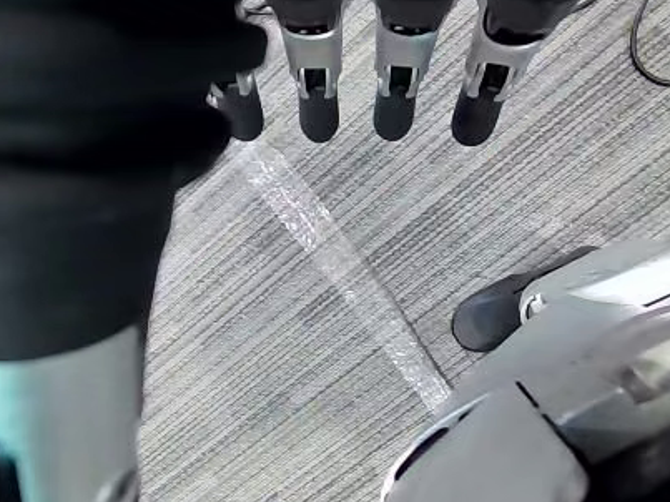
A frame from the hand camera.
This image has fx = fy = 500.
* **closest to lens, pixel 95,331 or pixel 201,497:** Pixel 95,331.
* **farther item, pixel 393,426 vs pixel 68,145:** Pixel 393,426.
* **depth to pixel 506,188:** 59.6 centimetres.
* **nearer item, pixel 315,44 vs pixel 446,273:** Pixel 315,44.
